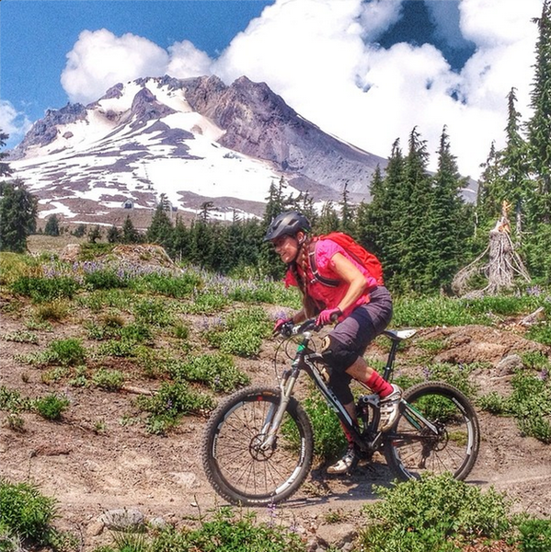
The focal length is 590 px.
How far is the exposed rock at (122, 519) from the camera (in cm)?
466.8
